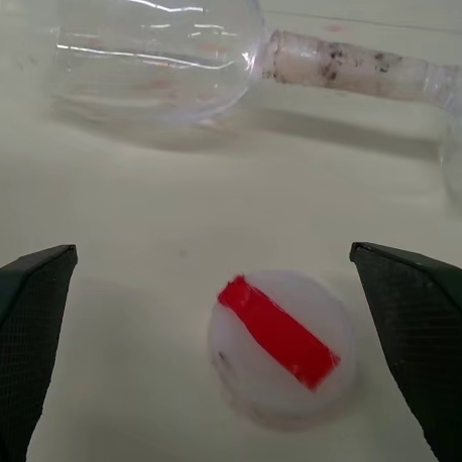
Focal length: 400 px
Input: How far off is the whitish cap from whoever took this picture in inches?
Output: 3.9
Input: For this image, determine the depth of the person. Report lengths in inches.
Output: Not visible.
